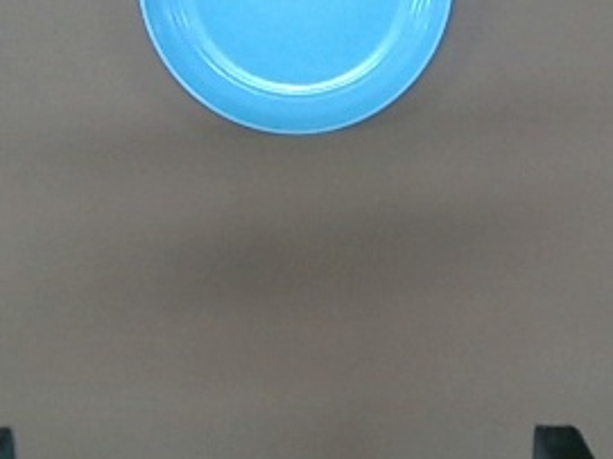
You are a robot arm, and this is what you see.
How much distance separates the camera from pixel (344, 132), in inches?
23.3in.
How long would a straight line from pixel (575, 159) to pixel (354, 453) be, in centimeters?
27.1cm
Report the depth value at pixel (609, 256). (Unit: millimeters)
620mm.
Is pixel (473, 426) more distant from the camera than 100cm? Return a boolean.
false
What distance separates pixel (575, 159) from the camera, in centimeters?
I'd estimate 59.6cm.
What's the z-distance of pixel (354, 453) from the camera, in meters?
0.675m from the camera.
